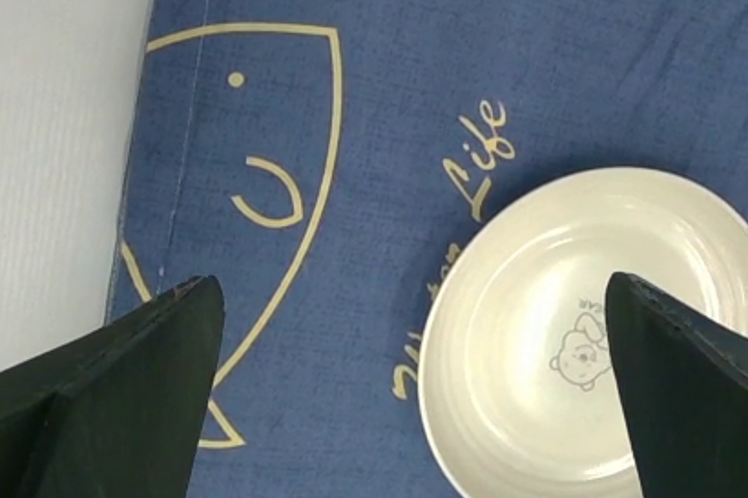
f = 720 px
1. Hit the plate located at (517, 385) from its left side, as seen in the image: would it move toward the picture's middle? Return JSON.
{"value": "no"}
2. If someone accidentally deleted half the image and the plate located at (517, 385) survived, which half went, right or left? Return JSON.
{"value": "left"}
